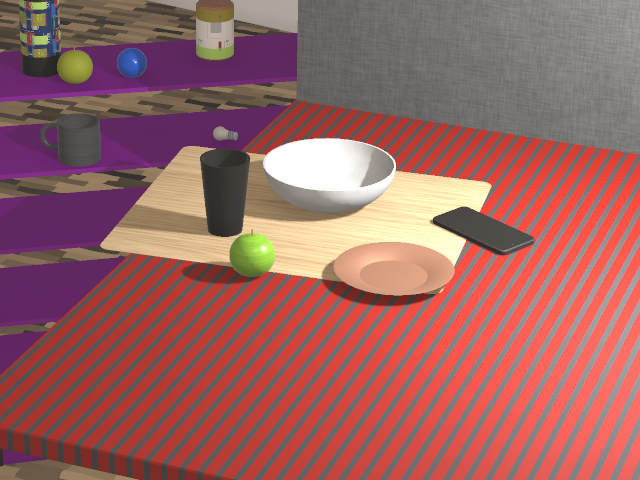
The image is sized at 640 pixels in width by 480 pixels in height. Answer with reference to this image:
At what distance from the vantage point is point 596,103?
3213 mm

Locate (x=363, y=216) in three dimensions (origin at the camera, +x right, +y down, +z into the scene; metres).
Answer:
(0.064, -0.034, 2.946)

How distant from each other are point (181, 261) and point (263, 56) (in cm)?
123.4

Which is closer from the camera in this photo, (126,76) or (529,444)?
(529,444)

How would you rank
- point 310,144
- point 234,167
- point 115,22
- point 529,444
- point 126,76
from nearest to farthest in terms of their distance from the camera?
point 529,444 < point 234,167 < point 310,144 < point 126,76 < point 115,22

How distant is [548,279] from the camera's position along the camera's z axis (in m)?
2.772

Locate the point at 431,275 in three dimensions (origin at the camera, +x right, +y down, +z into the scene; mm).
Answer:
(153, 49, 2760)

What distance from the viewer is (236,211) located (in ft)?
9.376

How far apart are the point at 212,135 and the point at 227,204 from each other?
3.844 ft

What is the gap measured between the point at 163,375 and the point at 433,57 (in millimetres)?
981

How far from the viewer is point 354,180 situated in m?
3.034

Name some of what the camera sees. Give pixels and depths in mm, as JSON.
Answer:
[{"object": "plate", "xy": [393, 268], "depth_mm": 2783}, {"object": "phone", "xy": [483, 230], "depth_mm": 2891}]

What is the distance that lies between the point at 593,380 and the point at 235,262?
0.527 metres

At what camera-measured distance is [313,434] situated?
7.828ft

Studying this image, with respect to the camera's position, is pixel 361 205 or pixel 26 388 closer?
pixel 26 388

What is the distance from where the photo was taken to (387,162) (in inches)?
118.24

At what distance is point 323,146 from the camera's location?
305.6 cm

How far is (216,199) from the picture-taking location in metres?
2.843
